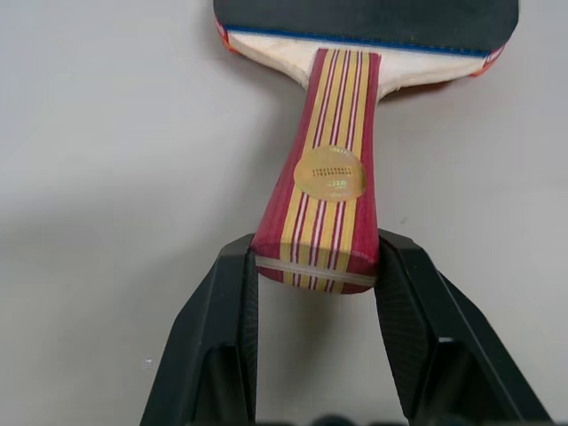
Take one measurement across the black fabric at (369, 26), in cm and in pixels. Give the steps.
Real size ≈ 12.5 cm
Edges: (224, 26), (515, 26)
Apparent size = 515 - 224 = 291 px
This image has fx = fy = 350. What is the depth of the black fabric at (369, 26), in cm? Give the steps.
Depth = focal length · real size / apparent size = 350 · 12.5 / 291 = 15.0 cm
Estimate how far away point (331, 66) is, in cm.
12.9
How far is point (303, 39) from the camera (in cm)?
14.5
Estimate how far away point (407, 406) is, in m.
0.071
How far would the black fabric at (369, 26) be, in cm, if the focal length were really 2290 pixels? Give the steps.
Depth = focal length · real size / apparent size = 2290 · 12.5 / 291 = 98.4 cm
